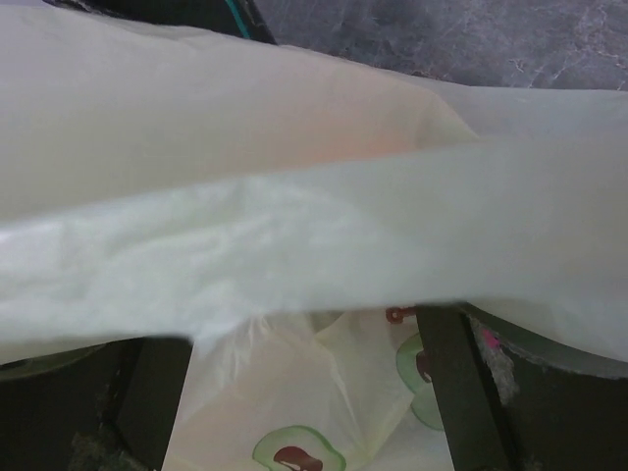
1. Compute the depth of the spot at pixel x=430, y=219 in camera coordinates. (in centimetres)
Approx. 13.8 cm
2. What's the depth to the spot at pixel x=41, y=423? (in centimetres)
Approx. 6.3 cm
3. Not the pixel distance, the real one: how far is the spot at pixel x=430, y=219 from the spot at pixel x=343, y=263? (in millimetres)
Approx. 35 mm
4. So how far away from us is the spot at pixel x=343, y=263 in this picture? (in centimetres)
Approx. 14.0 cm
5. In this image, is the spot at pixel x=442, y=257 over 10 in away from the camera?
No
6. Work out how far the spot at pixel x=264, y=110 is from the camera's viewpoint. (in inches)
Approx. 6.6 in
